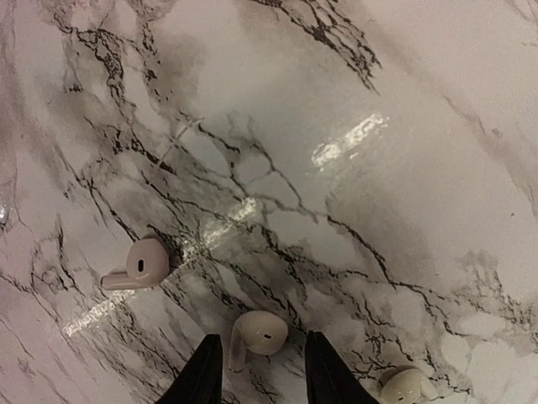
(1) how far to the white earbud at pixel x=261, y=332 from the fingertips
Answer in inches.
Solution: 0.3 inches
